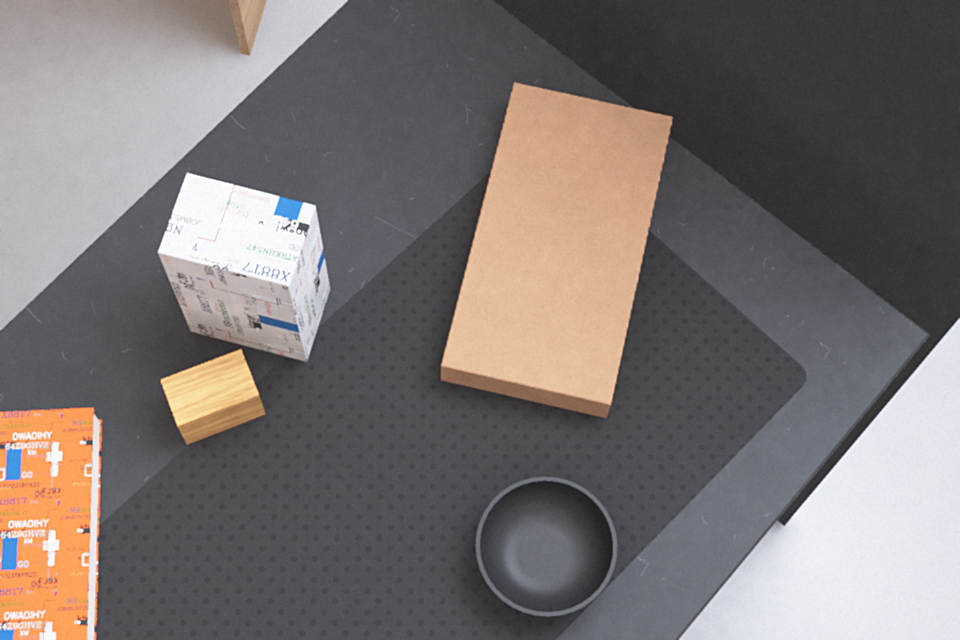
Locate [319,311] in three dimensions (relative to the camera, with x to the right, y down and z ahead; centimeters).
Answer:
(-12.5, -0.7, 126.4)

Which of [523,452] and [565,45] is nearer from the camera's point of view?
[523,452]

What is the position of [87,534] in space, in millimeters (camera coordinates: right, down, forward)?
(-285, 156, 1183)

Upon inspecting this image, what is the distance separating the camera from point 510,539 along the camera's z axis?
3.986 feet

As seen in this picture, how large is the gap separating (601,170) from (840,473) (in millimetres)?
1052

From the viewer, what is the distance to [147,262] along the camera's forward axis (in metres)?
1.292

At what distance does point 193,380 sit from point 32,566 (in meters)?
0.176

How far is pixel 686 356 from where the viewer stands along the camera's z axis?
1.273m

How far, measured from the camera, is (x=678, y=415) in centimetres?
125.6

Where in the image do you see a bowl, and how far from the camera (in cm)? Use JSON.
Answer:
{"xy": [546, 546], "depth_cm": 121.4}

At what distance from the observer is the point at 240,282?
3.725ft

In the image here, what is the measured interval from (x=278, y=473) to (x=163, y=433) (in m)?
0.094

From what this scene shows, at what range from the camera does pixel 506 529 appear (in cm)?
121.4

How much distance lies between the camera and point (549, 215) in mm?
1275

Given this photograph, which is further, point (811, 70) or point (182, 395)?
point (811, 70)

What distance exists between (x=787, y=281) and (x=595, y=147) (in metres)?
0.187

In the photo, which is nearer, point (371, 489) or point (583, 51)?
point (371, 489)

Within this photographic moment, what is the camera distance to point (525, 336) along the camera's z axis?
48.78 inches
